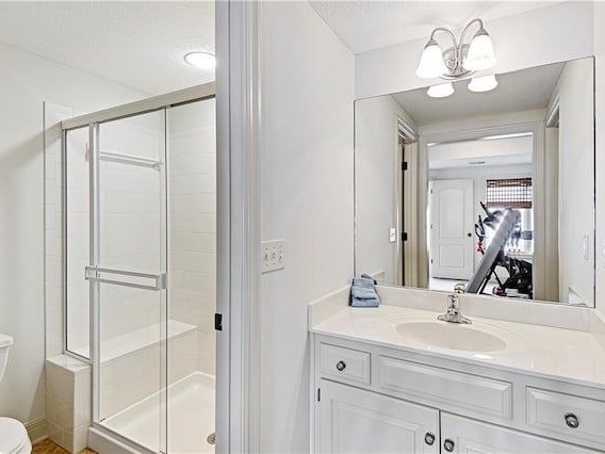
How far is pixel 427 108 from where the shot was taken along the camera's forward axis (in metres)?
1.80

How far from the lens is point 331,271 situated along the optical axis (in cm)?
170

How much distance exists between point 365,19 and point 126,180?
169 centimetres

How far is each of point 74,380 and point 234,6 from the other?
2.09 m

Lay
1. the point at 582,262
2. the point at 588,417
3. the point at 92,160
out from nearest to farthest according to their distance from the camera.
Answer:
the point at 588,417 → the point at 582,262 → the point at 92,160

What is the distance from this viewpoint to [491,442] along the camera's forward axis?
1121 mm

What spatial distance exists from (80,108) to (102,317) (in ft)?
4.45

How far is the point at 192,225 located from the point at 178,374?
101 cm

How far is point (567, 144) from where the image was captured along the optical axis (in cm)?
150

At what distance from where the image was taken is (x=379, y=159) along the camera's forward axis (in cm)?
197

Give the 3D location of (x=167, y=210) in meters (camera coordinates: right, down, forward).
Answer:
(-0.86, -0.11, 2.27)

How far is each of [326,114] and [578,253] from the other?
1257mm

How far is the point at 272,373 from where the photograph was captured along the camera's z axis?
4.21 ft

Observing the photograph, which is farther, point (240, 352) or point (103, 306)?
point (103, 306)

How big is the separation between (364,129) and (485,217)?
79cm

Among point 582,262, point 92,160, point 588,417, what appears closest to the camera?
point 588,417

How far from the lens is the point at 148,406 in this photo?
2202 mm

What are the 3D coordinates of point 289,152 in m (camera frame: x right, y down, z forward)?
(-0.05, -0.29, 1.38)

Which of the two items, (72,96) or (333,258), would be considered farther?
(72,96)

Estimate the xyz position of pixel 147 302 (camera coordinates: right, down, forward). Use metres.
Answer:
(-1.00, 0.48, 2.28)

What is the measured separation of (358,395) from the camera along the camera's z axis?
1.37 m

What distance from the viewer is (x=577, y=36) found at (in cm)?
143

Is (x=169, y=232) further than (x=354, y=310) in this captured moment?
Yes
